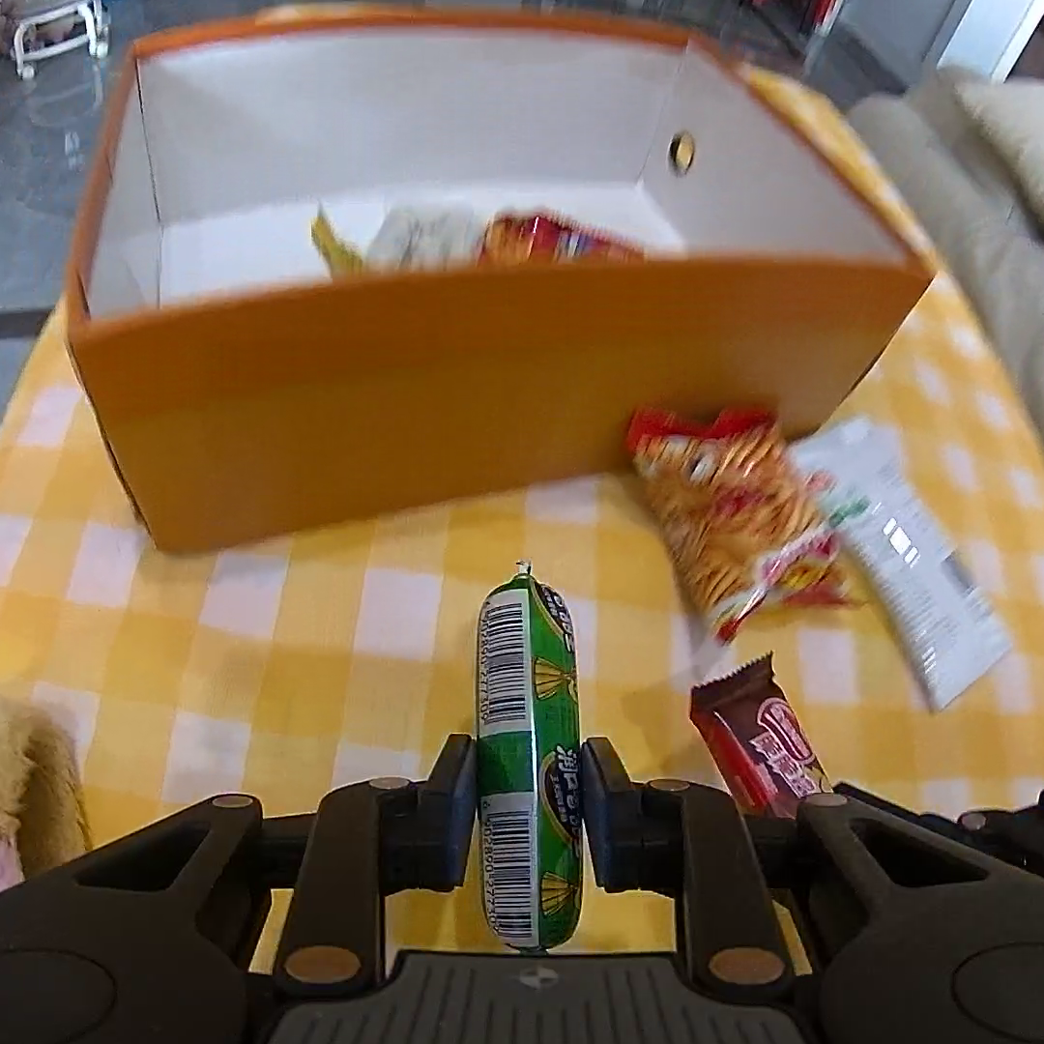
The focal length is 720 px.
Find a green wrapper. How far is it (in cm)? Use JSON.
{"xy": [525, 647], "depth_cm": 14.7}
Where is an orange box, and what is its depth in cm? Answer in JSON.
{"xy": [262, 398], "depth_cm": 18.4}
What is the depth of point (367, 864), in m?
0.08
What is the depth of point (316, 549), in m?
0.25
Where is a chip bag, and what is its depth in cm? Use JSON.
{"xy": [745, 534], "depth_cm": 24.6}
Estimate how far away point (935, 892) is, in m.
0.07
